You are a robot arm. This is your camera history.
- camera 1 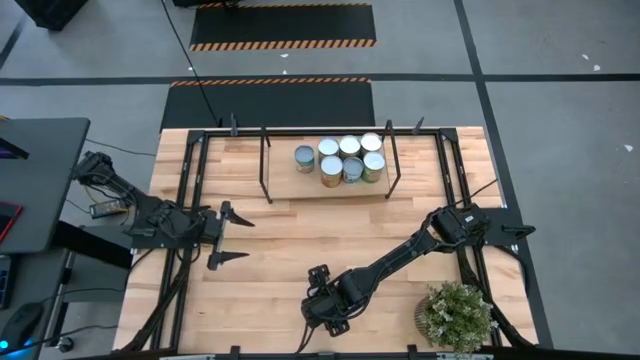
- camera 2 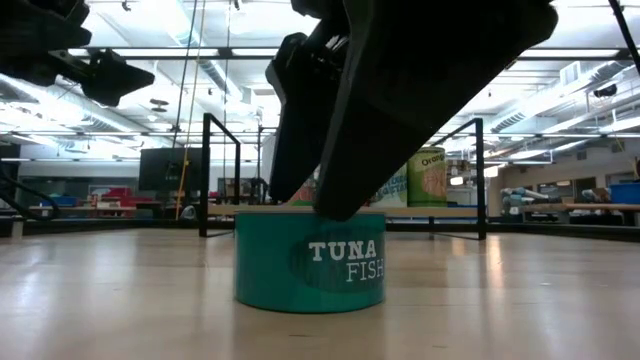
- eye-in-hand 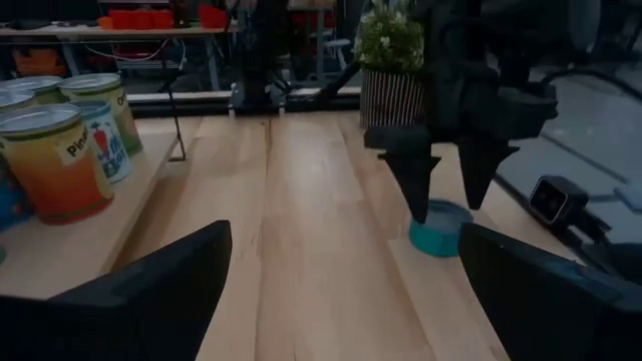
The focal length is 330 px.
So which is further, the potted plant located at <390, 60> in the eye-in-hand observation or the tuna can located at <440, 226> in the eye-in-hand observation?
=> potted plant
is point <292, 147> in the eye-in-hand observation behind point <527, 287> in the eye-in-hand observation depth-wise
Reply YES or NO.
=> YES
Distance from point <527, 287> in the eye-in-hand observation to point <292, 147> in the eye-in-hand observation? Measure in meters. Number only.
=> 0.495
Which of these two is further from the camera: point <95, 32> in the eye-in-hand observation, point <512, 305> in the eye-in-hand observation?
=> point <95, 32> in the eye-in-hand observation
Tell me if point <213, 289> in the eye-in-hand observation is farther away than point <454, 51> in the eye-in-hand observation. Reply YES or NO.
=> NO
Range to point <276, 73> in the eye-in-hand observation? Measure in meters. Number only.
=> 0.692
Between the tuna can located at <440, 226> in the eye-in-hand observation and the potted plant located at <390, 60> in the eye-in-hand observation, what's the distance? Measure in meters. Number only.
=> 0.314
